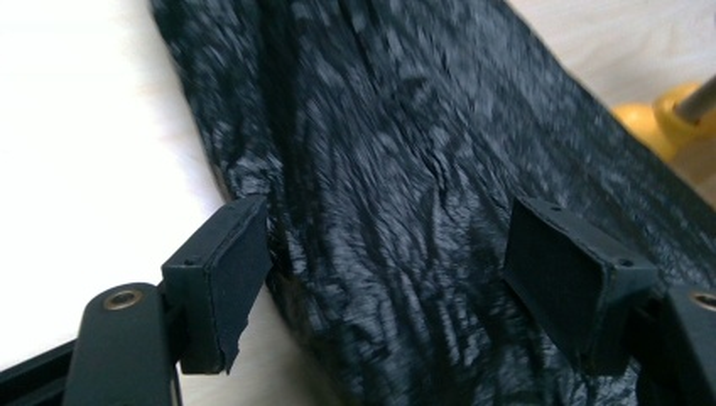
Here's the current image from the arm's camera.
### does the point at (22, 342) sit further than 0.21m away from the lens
No

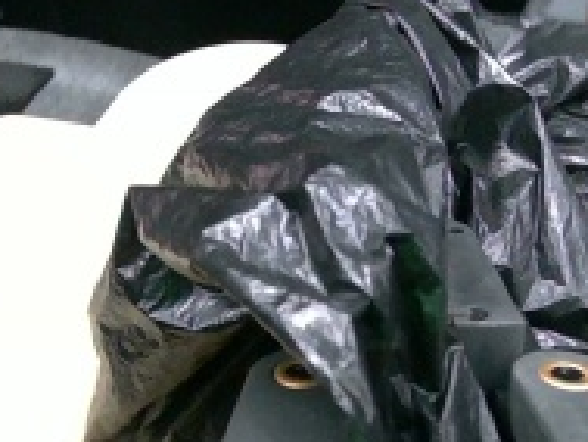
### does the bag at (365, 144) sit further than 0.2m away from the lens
No

